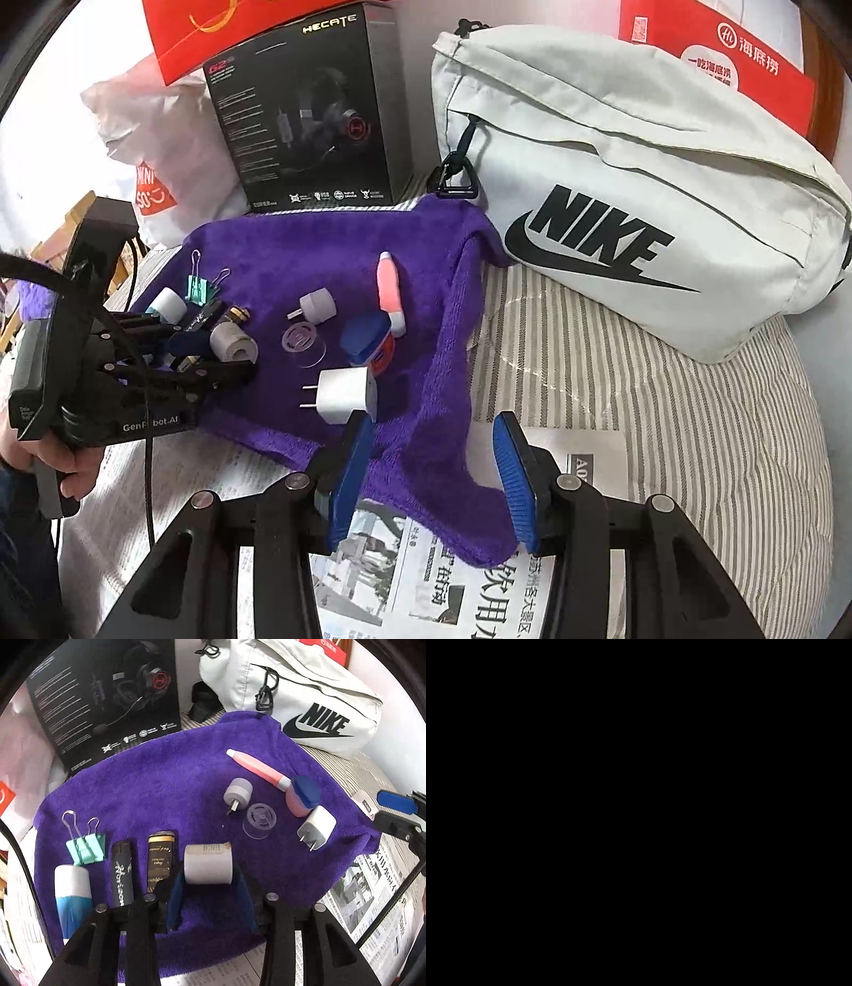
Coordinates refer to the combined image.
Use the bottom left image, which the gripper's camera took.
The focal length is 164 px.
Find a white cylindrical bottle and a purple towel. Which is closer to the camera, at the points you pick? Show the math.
White cylindrical bottle: pixel (208, 864), depth ≈ 10.2 cm
Purple towel: pixel (165, 778), depth ≈ 17.6 cm
Compare the depths: 10.2 < 17.6
Answer: white cylindrical bottle
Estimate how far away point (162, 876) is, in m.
0.114
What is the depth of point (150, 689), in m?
0.158
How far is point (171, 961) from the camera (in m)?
0.085
